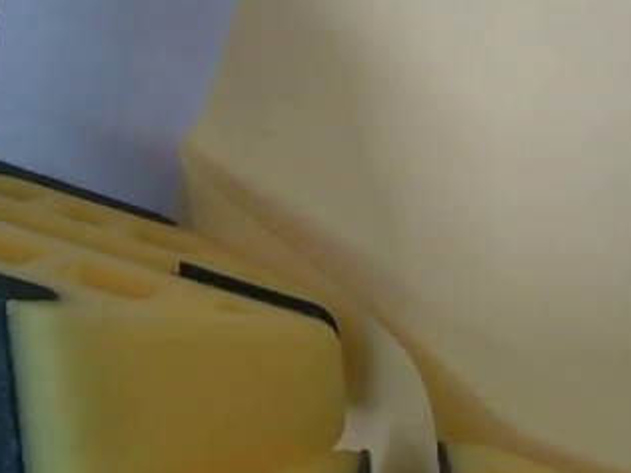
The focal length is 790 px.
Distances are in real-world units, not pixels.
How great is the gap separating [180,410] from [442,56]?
2.13 inches

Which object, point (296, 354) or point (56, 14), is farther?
point (56, 14)

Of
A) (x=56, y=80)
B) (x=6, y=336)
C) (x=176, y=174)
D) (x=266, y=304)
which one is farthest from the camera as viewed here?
(x=56, y=80)

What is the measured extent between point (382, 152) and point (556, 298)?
3.2cm

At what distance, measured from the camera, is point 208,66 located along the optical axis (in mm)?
134

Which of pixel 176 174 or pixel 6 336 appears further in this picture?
pixel 176 174

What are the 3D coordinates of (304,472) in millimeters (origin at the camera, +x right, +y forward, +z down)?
(-1, 84, 25)

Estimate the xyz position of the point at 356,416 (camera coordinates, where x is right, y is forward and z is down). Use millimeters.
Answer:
(6, 106, 24)

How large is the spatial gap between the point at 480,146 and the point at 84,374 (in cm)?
5.3

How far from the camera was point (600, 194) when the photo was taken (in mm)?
86

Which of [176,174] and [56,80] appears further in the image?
[56,80]

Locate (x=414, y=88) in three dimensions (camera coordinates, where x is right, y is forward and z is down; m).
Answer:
(0.013, 0.104, -0.020)

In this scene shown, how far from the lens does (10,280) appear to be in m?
0.078

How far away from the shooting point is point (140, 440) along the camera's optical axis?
3.05 inches

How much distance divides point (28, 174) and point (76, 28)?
0.166 ft

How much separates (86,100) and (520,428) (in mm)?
109

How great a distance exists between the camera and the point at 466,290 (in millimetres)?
98

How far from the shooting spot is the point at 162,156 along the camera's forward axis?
0.142 meters

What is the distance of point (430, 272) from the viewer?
0.101 meters

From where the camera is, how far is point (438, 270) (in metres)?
0.101

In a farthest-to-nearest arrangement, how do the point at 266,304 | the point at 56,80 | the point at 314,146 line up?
the point at 56,80
the point at 314,146
the point at 266,304

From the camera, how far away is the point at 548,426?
0.294 feet
